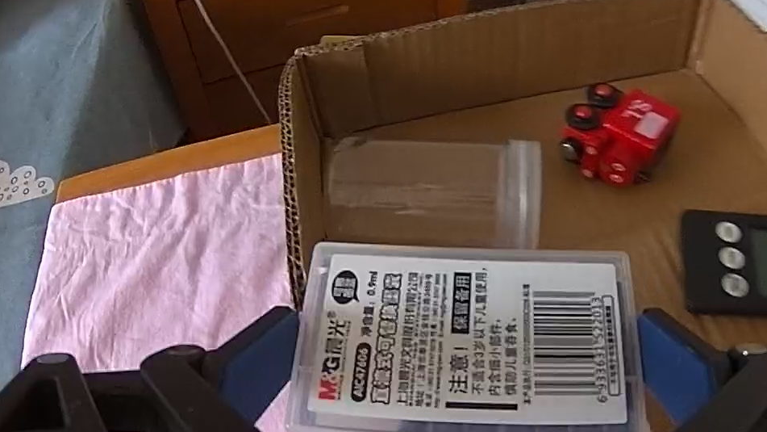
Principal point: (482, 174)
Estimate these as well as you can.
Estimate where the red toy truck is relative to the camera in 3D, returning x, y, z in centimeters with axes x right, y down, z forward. (7.5, -1.9, 29.4)
